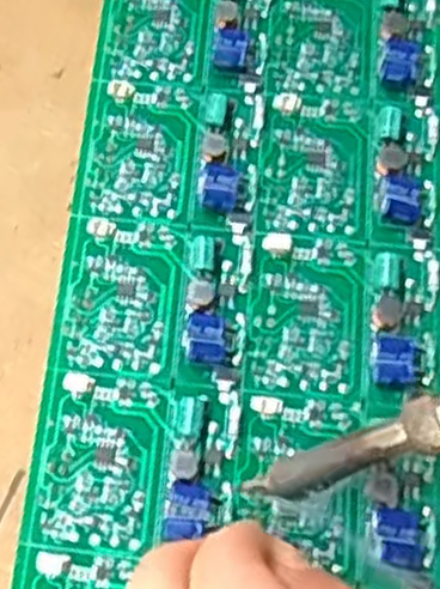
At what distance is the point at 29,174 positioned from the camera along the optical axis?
0.28 m

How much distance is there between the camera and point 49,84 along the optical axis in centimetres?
29.0

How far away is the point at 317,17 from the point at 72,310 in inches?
4.71

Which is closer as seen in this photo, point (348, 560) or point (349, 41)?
point (348, 560)

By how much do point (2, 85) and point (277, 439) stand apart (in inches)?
5.62

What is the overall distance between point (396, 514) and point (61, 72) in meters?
0.17

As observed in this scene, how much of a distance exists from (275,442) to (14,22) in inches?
6.42

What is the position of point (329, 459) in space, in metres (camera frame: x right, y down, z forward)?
(0.026, 0.039, 0.226)

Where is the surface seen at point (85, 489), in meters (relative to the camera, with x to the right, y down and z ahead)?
(-0.035, 0.050, 0.240)

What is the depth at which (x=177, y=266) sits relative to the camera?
0.847 ft

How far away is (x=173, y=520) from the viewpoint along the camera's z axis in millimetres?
233

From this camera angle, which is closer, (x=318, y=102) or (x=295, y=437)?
(x=295, y=437)

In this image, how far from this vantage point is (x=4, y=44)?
29.4 cm

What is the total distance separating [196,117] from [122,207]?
3.6 cm

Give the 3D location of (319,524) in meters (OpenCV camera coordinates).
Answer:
(0.025, 0.057, 0.239)

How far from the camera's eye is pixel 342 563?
0.24 meters

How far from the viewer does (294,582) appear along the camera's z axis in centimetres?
21.6

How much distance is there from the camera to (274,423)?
0.808ft

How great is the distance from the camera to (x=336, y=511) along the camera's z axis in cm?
24.0

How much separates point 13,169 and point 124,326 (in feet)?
0.22

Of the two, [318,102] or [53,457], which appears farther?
[318,102]
